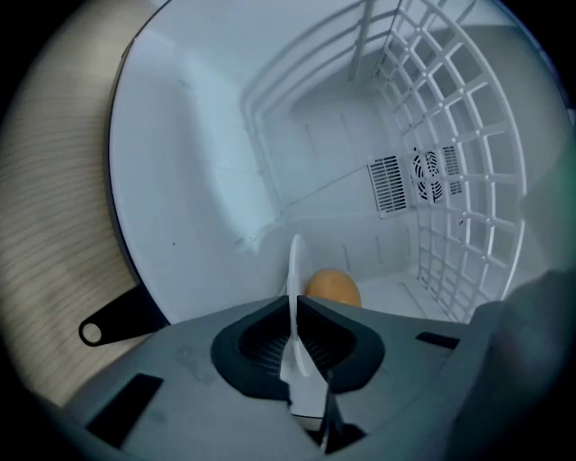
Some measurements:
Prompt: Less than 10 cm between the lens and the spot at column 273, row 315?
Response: Yes.

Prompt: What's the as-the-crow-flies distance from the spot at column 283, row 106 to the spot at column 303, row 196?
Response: 14.6 cm.

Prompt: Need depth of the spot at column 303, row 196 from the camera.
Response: 20.9 cm.

